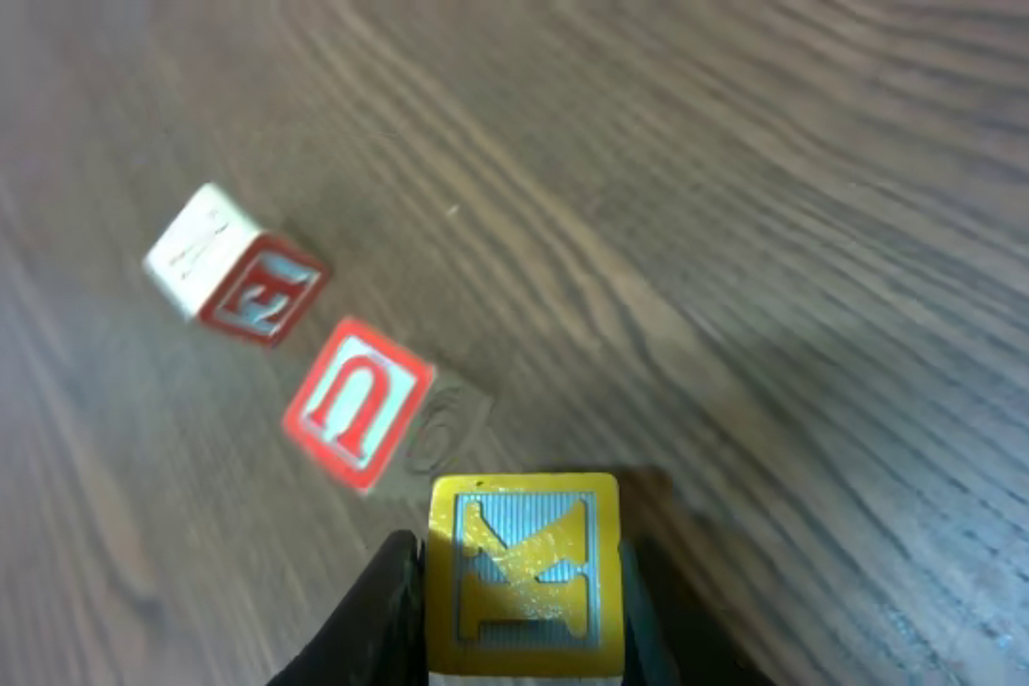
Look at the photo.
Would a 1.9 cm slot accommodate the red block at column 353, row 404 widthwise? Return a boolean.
false

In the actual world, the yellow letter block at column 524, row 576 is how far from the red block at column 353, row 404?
6.0 cm

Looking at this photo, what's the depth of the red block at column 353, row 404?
13.2 cm

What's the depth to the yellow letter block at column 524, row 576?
9.0 cm

